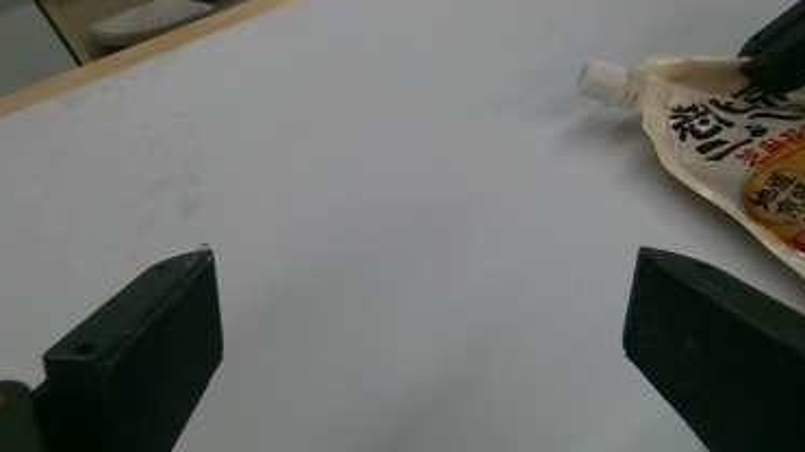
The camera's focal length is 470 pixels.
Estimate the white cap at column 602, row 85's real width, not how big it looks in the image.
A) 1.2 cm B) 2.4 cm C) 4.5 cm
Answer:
B)
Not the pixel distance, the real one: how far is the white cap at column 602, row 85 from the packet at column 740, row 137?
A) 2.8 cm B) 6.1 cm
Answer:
B)
